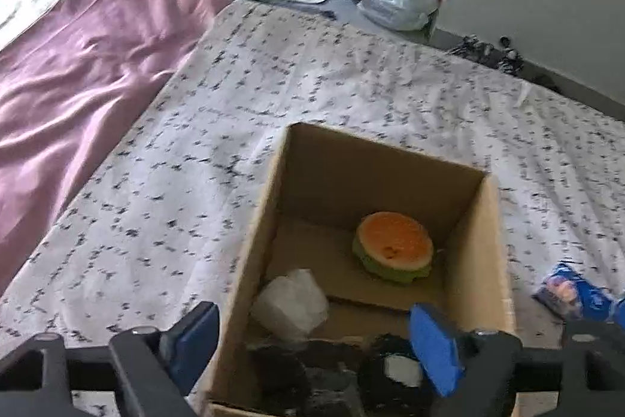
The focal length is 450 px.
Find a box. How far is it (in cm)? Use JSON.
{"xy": [479, 259], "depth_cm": 28.7}
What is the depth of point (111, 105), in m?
0.418
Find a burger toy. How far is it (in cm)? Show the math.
Position in the image: (393, 247)
Endpoints: (353, 236), (434, 257)
Apparent size = sqrt((434 - 353)^2 + (257 - 236)^2) = 84 px
Physical size: about 6.3 cm
Distance from the camera = focal length * physical size / apparent size = 450 * 6.3 / 84 = 33.8 cm
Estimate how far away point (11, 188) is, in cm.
33.1
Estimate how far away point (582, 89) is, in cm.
146.9
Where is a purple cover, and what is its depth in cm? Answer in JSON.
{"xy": [24, 139], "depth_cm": 37.6}
